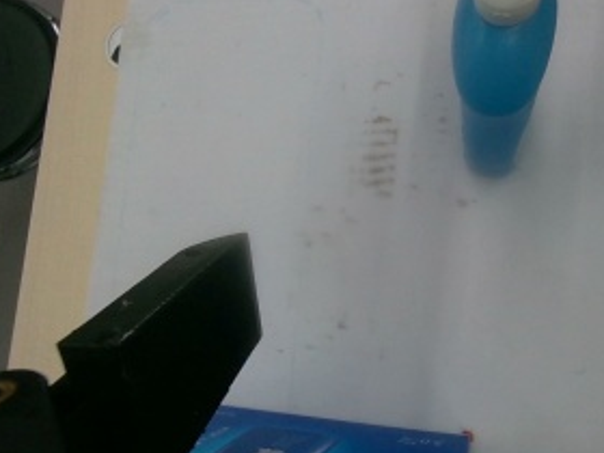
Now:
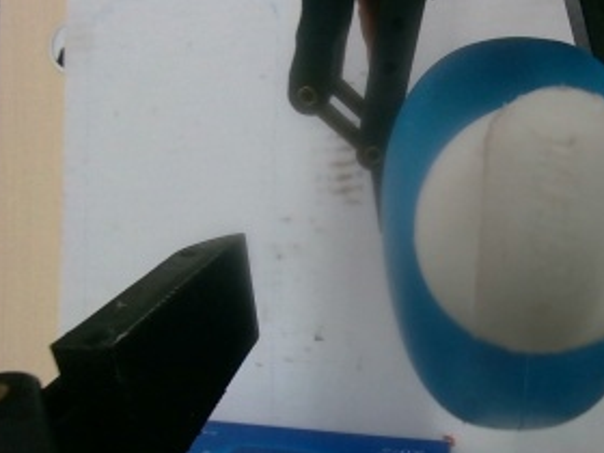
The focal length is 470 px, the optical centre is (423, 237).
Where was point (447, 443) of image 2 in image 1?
[466, 437]
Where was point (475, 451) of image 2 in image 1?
[494, 449]
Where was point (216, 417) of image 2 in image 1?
[233, 403]
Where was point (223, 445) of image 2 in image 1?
[240, 424]
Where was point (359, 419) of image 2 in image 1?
[377, 409]
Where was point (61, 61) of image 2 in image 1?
[116, 57]
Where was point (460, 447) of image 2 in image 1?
[479, 443]
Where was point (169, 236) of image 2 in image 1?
[202, 220]
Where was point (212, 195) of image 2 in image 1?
[247, 183]
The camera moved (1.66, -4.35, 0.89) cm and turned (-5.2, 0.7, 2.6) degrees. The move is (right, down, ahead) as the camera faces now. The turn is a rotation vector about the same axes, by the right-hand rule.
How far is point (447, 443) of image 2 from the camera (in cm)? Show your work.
In image 1: (466, 437)
Lens distortion: small
With the camera's turn undone = (466, 437) rotated by (5.2, -0.7, -2.6) degrees = (467, 386)
Parallax in y = 386 − 443 = -57 px
Pixels from centre = 386 − 237 = 149 px
Depth = (focal length × move down − pixels from centre × move ahead) ÷ parallax = (470 × (-4.35) − 149 × 0.89) ÷ (-57) = (-2044.5 − 132.61) ÷ (-57) = -2177.11 ÷ (-57) = 38.2 cm
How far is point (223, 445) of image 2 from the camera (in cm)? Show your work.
In image 1: (240, 424)
Lens distortion: small
With the camera's turn undone = (240, 424) rotated by (5.2, -0.7, -2.6) degrees = (247, 385)
Parallax in y = 385 − 445 = -60 px
Pixels from centre = 385 − 237 = 148 px
Depth = (focal length × move down − pixels from centre × move ahead) ÷ parallax = (470 × (-4.35) − 148 × 0.89) ÷ (-60) = (-2044.5 − 131.72) ÷ (-60) = -2176.22 ÷ (-60) = 36.3 cm
